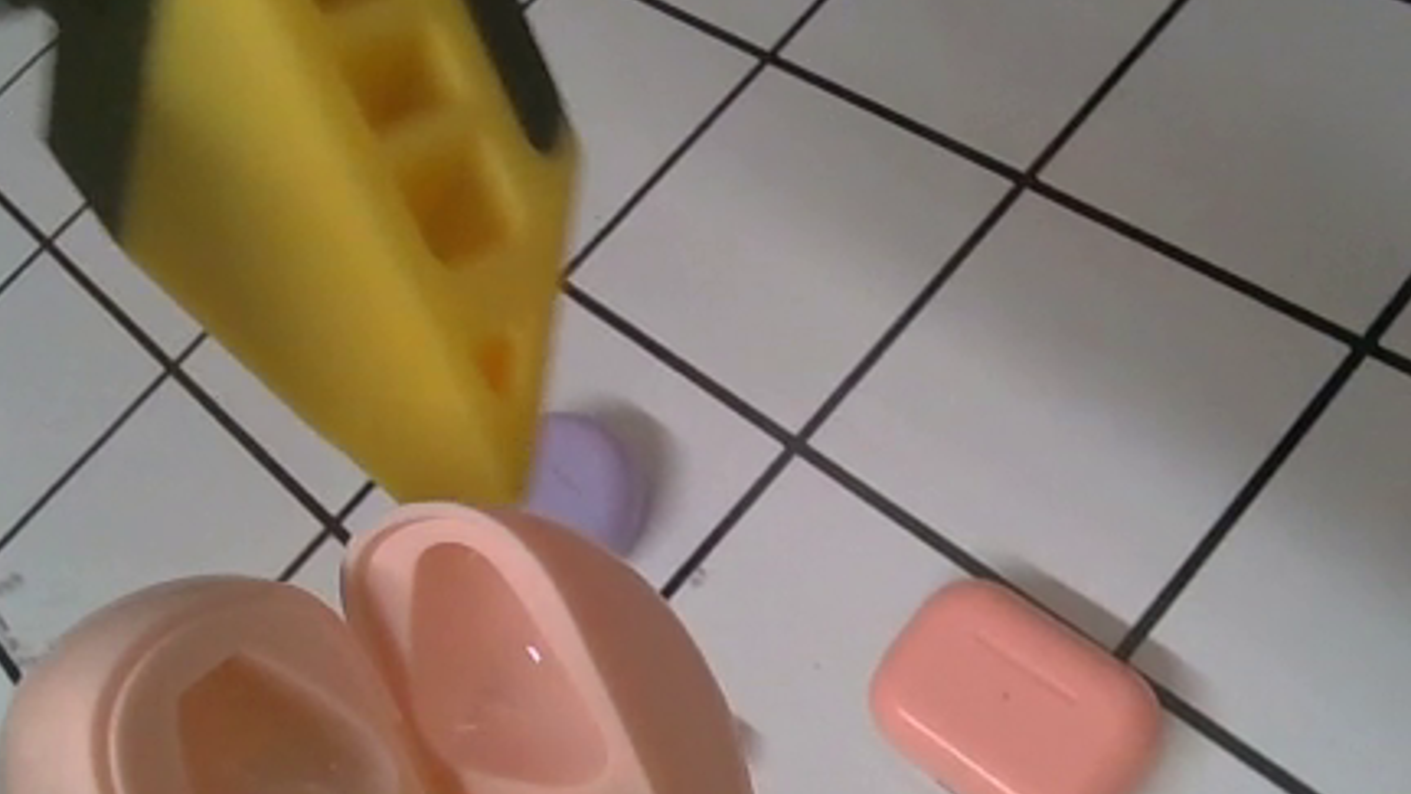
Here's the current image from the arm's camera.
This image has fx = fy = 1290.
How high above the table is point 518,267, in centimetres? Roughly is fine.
21 cm
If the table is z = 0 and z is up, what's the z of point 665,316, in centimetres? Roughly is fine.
0 cm
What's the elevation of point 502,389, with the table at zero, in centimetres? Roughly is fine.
21 cm
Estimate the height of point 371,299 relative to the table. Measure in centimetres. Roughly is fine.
22 cm
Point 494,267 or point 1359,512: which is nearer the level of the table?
point 1359,512
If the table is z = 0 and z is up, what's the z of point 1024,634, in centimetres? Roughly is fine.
2 cm
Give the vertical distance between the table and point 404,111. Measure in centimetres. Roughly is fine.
22 cm
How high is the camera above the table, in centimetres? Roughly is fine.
30 cm
